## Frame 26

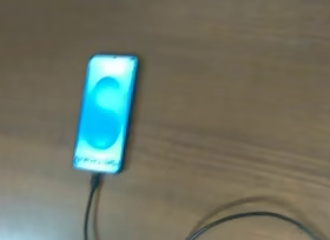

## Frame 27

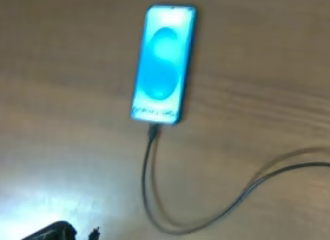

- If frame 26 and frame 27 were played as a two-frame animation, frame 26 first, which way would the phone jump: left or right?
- Right.
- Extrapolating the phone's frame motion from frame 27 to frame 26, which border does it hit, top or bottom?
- Bottom.
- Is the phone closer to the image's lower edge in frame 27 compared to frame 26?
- No.
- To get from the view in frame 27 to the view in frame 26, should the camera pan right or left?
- Right.
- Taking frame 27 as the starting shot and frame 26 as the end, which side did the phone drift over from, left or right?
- Right.
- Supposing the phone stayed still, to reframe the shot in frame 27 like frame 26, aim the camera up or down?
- Up.
